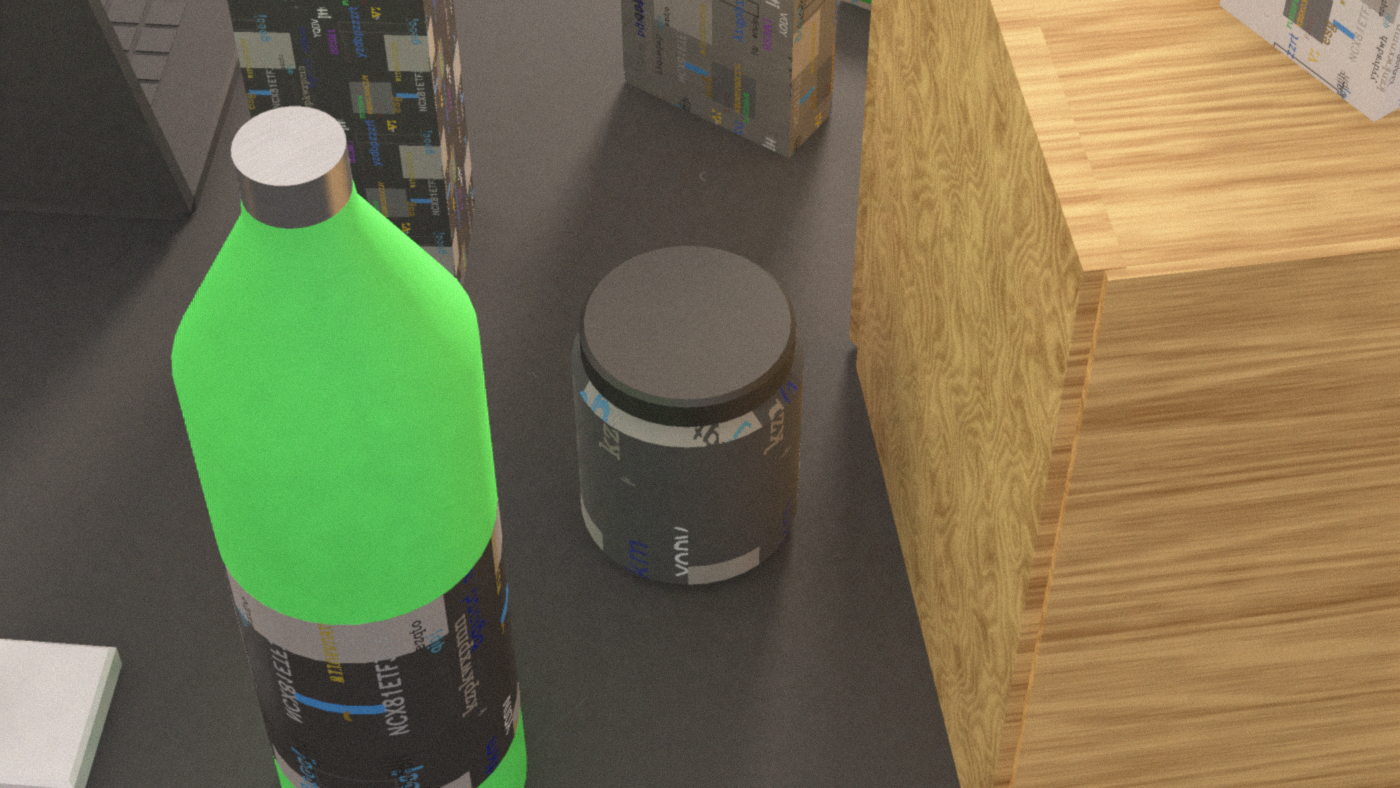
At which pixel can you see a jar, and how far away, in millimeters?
(688, 414), 830 millimeters

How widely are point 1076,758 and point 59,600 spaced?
15.49 inches

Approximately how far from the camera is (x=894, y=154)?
84.1 centimetres

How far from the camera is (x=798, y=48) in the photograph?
101.6 cm

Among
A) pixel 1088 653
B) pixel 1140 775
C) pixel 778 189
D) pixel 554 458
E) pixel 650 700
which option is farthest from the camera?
pixel 778 189

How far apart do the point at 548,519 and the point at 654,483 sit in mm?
86

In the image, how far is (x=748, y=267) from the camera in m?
0.87

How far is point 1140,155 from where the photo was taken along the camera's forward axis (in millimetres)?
627

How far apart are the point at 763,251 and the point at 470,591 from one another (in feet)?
1.10

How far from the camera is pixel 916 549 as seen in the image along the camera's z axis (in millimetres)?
887

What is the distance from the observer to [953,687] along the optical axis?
84.3cm

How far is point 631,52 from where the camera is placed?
1077mm

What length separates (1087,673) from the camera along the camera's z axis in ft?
2.42

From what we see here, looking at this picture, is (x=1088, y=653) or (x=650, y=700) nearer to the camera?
(x=1088, y=653)

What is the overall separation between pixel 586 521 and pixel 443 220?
142 millimetres

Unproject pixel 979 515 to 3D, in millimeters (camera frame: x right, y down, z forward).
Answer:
(90, 39, 763)

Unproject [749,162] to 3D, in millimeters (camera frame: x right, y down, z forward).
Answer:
(22, -104, 1060)
